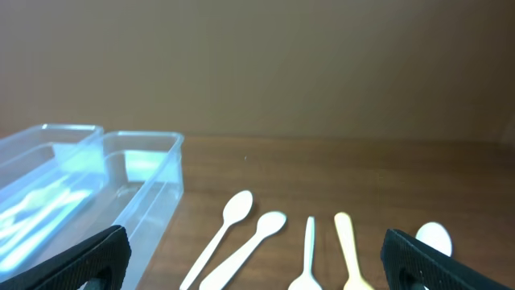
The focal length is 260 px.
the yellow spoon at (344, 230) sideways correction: Right: 0.119 meters
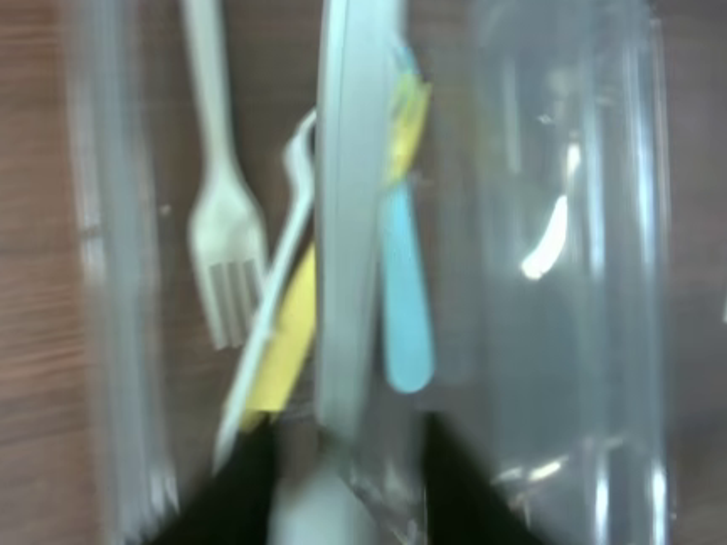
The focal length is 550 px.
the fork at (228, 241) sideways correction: Left: 0.049 meters
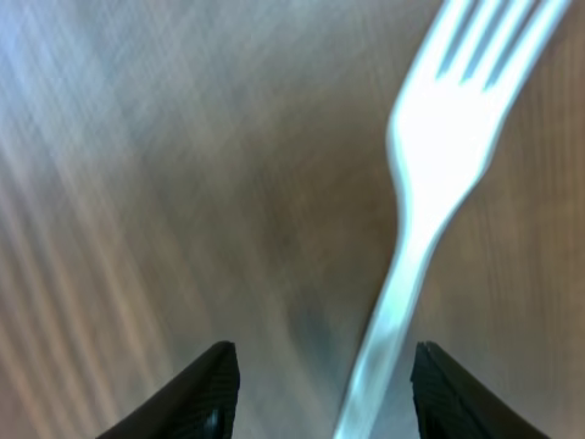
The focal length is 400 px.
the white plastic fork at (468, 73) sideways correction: Right: 0.037 meters
